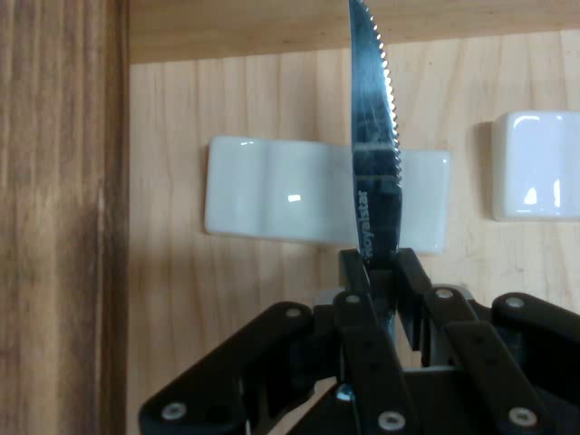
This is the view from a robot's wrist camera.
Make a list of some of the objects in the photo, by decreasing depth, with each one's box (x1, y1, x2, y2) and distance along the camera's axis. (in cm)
- white ceramic chopstick rest: [205, 136, 450, 254], 23.4 cm
- white ceramic chopstick rest: [492, 111, 580, 221], 22.2 cm

